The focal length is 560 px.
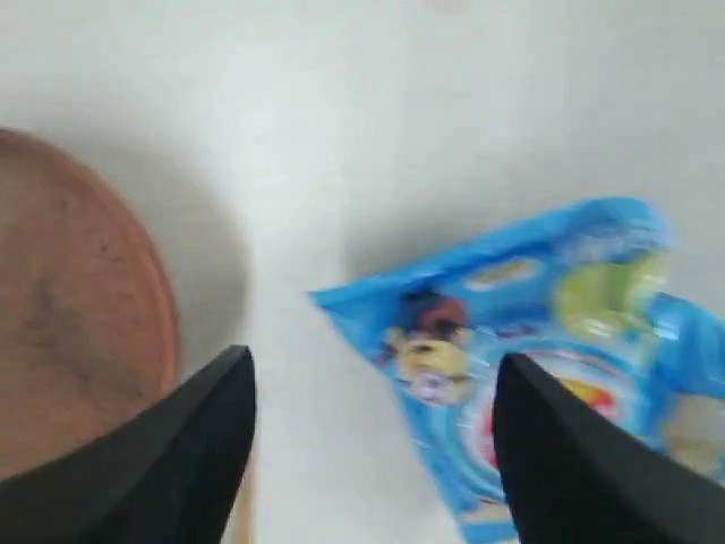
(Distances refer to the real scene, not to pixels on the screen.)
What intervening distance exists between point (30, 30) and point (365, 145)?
13.3 centimetres

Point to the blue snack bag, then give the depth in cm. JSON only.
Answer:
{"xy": [532, 341], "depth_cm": 16.5}

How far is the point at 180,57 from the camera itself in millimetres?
206

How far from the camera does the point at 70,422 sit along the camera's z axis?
23.3cm

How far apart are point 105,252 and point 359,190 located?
102mm

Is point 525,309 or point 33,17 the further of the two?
point 33,17

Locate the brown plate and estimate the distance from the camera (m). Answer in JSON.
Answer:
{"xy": [68, 319], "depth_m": 0.227}

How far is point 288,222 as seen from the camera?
0.709 feet

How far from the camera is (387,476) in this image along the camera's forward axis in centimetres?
23.7

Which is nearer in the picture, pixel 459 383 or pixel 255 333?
pixel 459 383

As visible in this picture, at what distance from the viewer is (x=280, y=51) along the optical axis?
202 millimetres

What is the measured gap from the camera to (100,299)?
22.3cm

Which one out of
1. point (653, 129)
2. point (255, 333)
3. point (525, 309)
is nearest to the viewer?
point (525, 309)

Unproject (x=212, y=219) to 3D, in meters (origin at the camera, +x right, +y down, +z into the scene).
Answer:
(-0.058, -0.012, 0.219)

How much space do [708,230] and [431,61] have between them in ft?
0.38

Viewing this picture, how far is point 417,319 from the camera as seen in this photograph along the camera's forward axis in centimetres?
17.6

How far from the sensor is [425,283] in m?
0.18

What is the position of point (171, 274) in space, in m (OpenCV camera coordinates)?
(-0.077, 0.010, 0.226)

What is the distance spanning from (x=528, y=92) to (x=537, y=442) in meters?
0.14
